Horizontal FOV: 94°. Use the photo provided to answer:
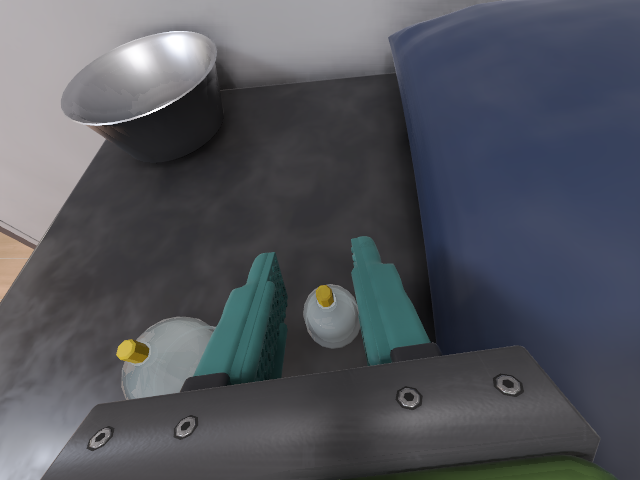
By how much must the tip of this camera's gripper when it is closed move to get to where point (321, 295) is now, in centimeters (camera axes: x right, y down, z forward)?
(0.2, 1.7, 1.9)

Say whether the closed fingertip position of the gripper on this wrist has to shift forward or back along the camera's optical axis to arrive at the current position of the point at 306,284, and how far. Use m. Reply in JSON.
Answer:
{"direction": "forward", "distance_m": 0.083}

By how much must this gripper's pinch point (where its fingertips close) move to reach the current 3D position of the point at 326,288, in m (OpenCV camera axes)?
(0.005, 0.013, 0.021)

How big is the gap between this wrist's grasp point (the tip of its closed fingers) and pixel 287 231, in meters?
0.118

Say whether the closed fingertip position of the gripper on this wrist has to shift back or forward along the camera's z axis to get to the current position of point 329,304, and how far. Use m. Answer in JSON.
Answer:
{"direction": "forward", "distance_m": 0.025}

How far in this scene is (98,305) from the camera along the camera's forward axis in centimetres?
25.4

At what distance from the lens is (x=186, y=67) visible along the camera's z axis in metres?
0.372

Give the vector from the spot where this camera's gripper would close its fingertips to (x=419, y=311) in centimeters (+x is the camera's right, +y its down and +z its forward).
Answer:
(7.1, 3.6, 6.0)

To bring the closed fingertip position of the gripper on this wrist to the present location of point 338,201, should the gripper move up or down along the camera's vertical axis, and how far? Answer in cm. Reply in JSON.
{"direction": "up", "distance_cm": 5.0}

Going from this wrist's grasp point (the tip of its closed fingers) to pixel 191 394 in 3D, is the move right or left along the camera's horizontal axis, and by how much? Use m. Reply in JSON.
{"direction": "left", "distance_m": 0.027}

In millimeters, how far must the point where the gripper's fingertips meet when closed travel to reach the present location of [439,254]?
71

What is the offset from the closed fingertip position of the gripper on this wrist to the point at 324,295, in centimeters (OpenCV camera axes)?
(0.4, 1.7, 1.9)

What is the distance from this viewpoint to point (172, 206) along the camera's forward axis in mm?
302

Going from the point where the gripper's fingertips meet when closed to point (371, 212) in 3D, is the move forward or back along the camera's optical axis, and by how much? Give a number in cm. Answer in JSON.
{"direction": "forward", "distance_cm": 11.0}

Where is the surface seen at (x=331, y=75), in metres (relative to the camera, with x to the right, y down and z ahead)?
(0.015, -0.216, 0.395)

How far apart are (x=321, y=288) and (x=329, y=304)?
12 mm

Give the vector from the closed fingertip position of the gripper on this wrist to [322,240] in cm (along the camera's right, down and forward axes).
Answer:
(0.3, -1.4, 10.2)

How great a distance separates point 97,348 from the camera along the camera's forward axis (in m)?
0.233
